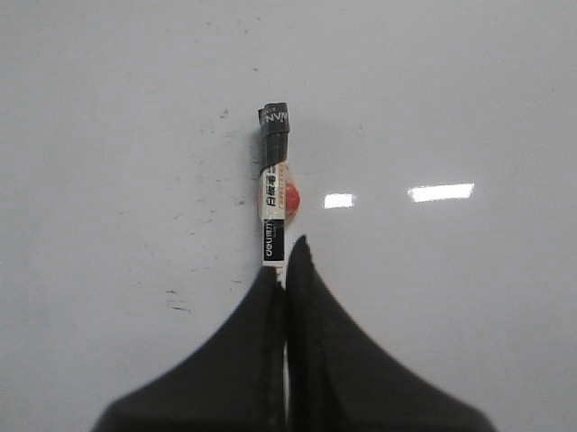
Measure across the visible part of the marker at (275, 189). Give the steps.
Actual span ≈ 1.7 cm
Opposite edges: (260, 189), (285, 189)
Apparent span = 285 − 260 = 25 px
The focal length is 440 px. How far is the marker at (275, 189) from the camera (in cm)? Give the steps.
Distance = focal length × actual span / apparent span = 440 × 1.7 / 25 = 29.9 cm
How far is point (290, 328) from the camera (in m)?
0.11
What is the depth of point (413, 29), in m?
0.35
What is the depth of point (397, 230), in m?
0.33
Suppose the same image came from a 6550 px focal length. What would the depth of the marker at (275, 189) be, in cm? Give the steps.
Distance = focal length × actual span / apparent span = 6550 × 1.7 / 25 = 445.4 cm
